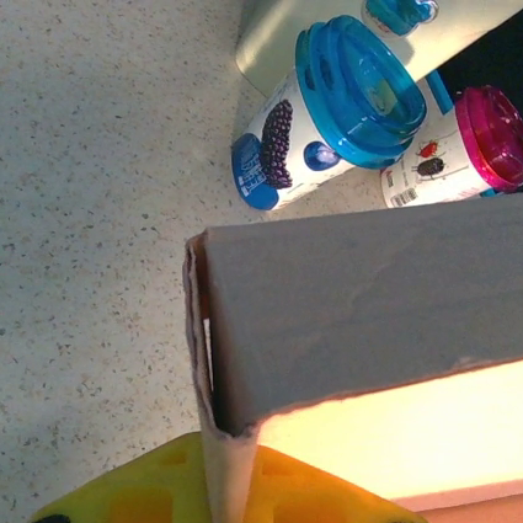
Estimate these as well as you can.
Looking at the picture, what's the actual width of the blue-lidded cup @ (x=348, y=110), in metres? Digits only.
0.085
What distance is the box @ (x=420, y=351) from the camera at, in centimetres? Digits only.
5.6
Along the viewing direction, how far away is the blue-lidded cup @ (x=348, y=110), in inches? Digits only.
10.4
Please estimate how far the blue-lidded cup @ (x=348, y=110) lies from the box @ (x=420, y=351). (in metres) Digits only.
0.240
